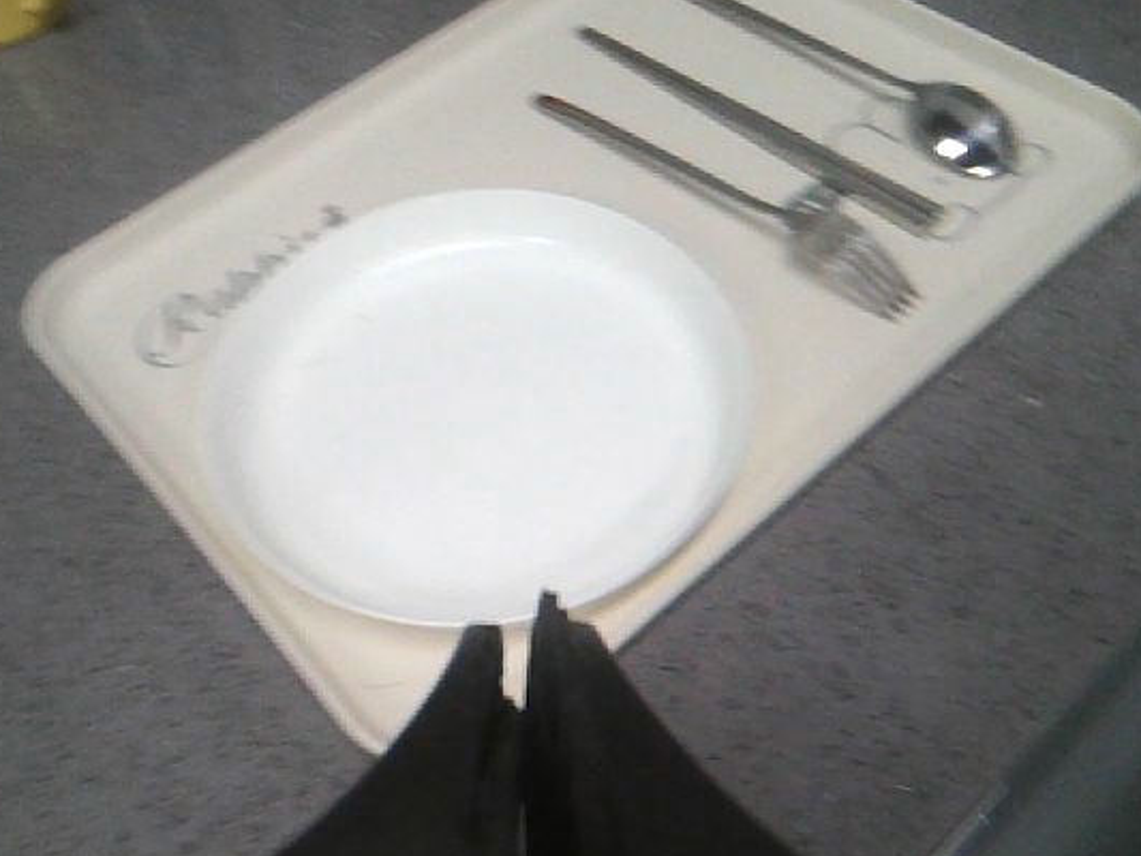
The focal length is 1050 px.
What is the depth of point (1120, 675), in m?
0.296
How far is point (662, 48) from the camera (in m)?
0.475
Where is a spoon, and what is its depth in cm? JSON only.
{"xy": [957, 127], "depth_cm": 41.7}
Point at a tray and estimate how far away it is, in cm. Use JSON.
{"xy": [127, 313], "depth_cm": 41.2}
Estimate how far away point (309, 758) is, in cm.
30.4
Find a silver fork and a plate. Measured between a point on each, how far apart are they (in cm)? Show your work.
Silver fork: at (835, 249), depth ≈ 37.7 cm
Plate: at (482, 405), depth ≈ 36.7 cm
Offset in the image plane ≈ 13.8 cm
Depth offset = 37.7 - 36.7 = 1.0 cm
Distance = √(offset in the image plane² + depth offset²) = √(13.8² + 1.0²) = 13.8 cm
